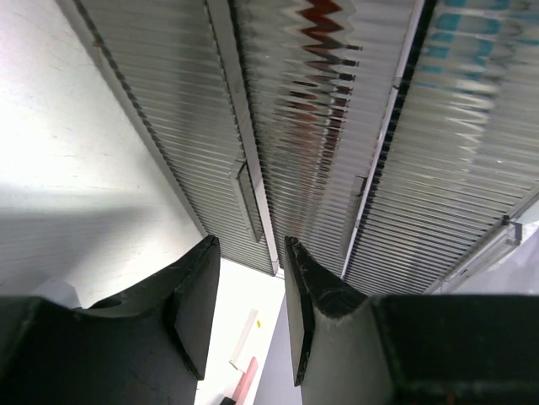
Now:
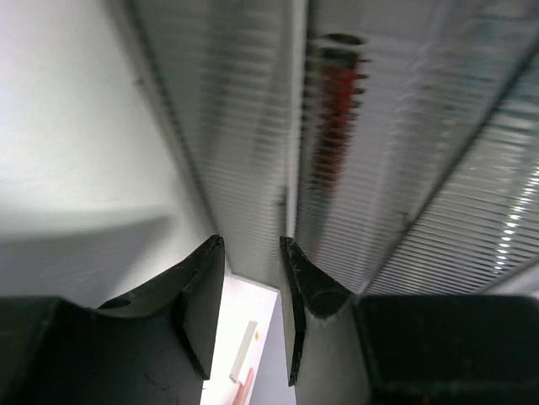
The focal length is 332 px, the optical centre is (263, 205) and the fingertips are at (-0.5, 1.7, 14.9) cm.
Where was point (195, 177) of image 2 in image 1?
[165, 158]
